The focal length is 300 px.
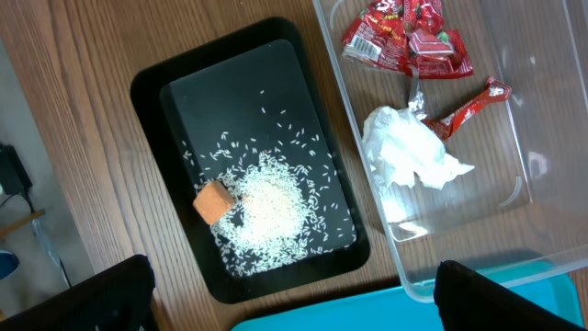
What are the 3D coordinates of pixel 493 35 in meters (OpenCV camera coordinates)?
(0.205, -0.135, 0.305)

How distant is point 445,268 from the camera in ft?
0.298

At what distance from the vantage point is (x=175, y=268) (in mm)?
376

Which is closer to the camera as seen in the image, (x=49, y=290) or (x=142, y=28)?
(x=142, y=28)

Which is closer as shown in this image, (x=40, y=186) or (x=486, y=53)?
(x=486, y=53)

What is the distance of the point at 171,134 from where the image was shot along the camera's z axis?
1.135 feet

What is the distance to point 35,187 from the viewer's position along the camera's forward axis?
49.60 inches

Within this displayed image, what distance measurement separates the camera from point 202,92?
0.337m

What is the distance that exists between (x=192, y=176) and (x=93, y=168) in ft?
0.424

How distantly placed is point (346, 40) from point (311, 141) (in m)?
0.110

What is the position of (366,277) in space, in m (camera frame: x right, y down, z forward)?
(0.085, 0.132, 0.355)

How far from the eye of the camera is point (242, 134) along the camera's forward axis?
0.340 m

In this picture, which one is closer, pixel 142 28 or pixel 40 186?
pixel 142 28

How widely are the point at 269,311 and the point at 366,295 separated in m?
0.121

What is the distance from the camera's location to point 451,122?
30.2 centimetres

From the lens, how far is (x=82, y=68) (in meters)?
0.348

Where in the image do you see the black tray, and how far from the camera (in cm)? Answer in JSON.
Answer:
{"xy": [151, 87], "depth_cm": 32.7}

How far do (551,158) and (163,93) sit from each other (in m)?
0.434
